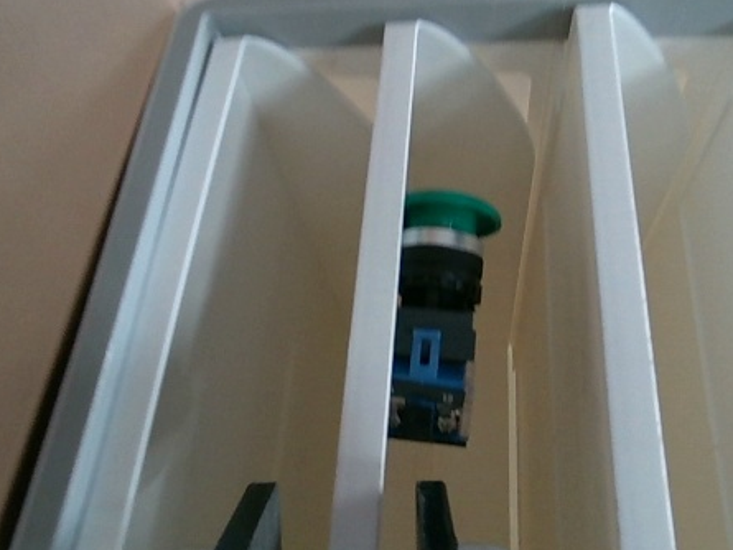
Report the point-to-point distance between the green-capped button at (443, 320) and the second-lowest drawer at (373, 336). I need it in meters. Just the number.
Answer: 0.028
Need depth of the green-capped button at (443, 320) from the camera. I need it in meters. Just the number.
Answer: 0.192
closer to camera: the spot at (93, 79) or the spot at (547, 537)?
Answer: spot at (93, 79)
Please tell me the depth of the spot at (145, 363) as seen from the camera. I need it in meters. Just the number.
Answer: 0.187
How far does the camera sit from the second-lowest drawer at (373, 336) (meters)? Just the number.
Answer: 0.175
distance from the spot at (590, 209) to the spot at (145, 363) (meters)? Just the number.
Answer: 0.137
